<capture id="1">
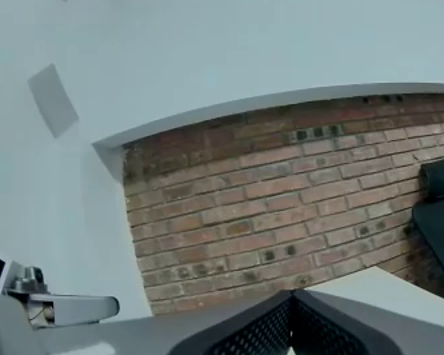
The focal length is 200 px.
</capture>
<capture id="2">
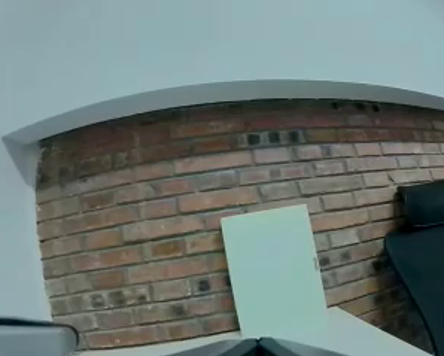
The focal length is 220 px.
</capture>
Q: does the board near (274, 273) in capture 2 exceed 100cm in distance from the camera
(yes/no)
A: No
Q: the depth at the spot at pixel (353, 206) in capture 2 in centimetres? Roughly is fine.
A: 65cm
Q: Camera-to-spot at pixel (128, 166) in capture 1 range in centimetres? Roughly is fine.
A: 86cm
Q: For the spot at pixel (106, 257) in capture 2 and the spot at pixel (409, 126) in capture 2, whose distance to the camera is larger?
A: The spot at pixel (409, 126) in capture 2
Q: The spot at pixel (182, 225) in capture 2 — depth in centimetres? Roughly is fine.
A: 63cm
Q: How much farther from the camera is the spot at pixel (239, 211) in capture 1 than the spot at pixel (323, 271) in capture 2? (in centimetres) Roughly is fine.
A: 13cm
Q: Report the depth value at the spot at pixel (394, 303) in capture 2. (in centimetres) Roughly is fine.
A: 54cm
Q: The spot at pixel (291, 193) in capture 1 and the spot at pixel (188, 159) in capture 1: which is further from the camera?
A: The spot at pixel (188, 159) in capture 1
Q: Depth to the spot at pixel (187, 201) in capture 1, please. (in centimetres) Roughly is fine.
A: 77cm
